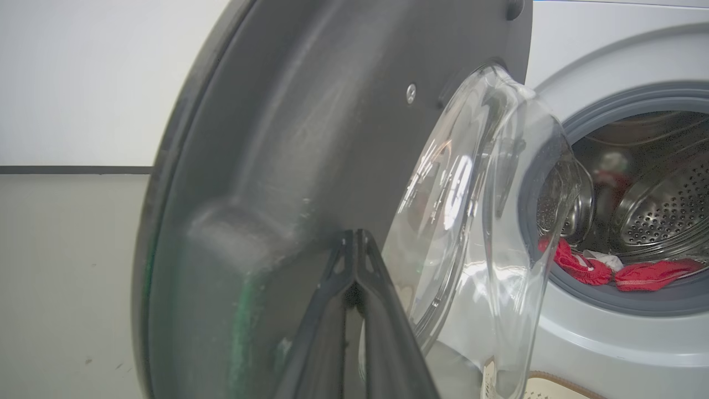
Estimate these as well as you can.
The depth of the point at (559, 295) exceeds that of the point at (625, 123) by 9.8 cm.
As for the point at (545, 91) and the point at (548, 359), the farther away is the point at (548, 359).
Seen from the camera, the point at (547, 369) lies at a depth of 51.9 cm.
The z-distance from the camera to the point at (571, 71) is 36.4 cm.
